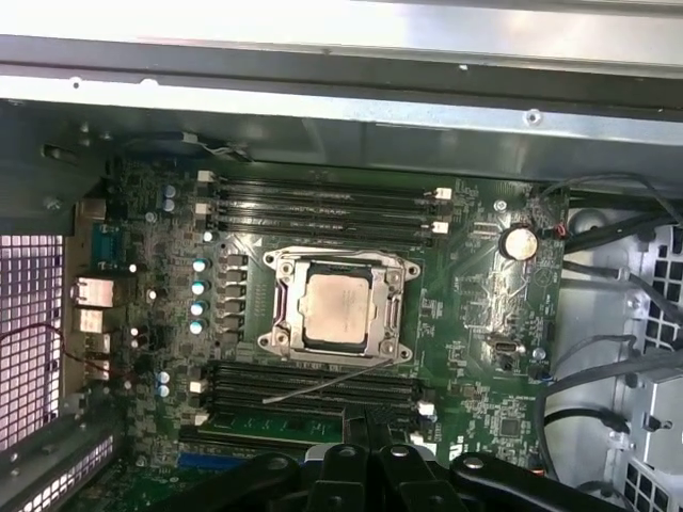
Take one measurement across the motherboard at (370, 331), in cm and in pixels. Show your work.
Physical size: about 30.7 cm
Edge pixels: (75, 315), (553, 341)
Apparent size = sqrt((553 - 75)^2 + (341 - 315)^2) = 479 px
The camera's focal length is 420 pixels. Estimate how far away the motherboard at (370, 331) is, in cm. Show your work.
Depth = focal length * physical size / apparent size = 420 * 30.7 / 479 = 26.9 cm
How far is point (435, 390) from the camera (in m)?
0.285
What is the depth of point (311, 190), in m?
0.278
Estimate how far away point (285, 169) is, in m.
0.278
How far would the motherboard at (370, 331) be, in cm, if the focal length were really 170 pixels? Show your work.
Depth = focal length * physical size / apparent size = 170 * 30.7 / 479 = 10.9 cm
